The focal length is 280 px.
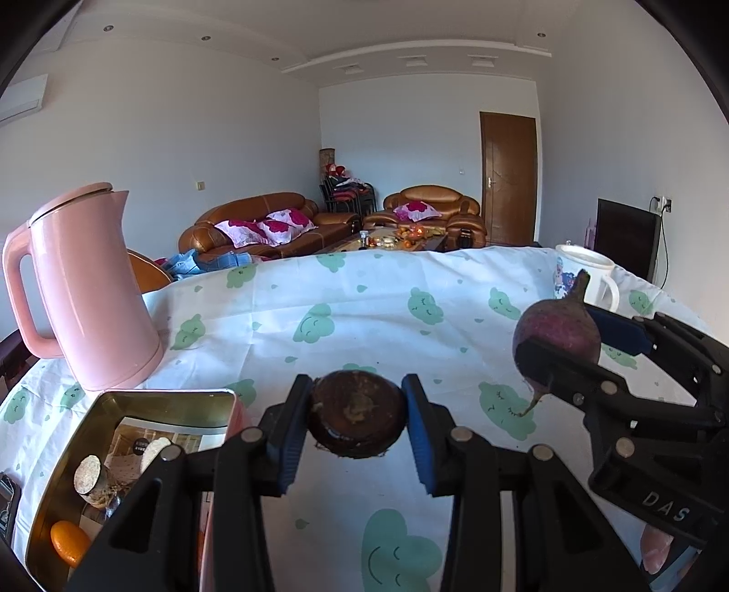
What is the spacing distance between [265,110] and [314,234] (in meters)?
1.963

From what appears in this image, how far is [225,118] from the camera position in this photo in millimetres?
2304

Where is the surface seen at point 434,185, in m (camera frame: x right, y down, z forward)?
(1.180, -1.909, 3.785)

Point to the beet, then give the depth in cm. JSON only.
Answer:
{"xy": [558, 330], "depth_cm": 9.8}

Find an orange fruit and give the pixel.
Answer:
(69, 542)

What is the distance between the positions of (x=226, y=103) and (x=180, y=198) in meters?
1.293

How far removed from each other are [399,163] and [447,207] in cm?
115.0

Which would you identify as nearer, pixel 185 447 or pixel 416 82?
pixel 185 447

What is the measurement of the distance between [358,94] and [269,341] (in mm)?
4763

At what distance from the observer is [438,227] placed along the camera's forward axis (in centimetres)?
285.5

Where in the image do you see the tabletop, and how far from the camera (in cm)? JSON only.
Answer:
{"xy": [365, 319], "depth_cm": 34.0}

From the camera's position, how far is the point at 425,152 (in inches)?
142.38

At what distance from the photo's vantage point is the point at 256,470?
6.6 cm

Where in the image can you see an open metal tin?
[59,492]

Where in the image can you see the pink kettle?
[87,292]

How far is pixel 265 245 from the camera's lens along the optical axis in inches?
84.13

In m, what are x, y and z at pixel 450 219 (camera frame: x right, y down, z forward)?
(1.150, -1.128, 3.159)

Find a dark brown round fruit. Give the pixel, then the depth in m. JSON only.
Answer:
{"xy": [358, 417], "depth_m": 0.094}

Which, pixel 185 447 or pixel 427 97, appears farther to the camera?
pixel 427 97

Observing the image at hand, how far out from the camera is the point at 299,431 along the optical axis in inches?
3.45

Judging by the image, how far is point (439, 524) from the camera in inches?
4.80

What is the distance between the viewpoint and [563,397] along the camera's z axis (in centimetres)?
8.0

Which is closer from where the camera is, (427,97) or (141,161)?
(141,161)
